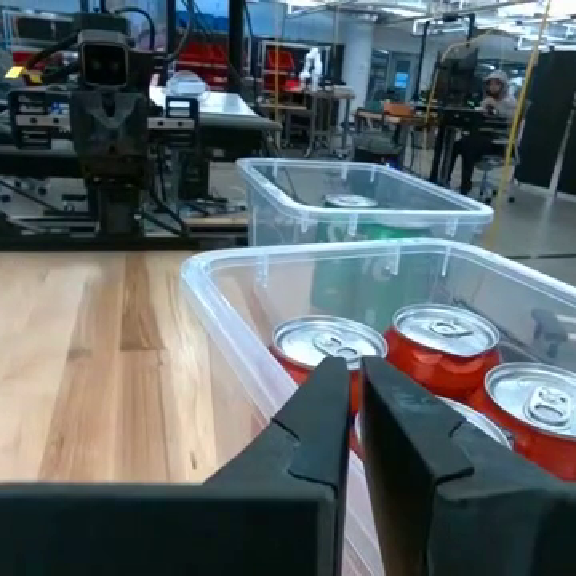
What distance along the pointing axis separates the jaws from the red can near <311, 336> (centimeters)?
Approximately 12.5 cm

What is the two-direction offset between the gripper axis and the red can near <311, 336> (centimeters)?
Left: 0.6 cm, down: 5.0 cm

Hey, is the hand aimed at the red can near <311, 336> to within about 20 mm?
No

